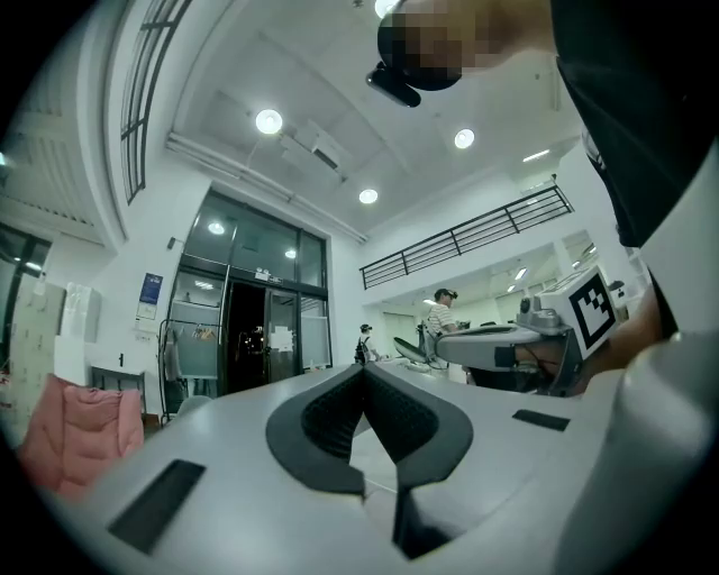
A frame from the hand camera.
1. How far into the scene is pixel (284, 322), counting from the camera?
approx. 3.73 metres
2. depth from camera for pixel (484, 217)
approx. 3.72 metres
3. Which is closer: pixel (416, 151), pixel (485, 310)?
pixel (416, 151)
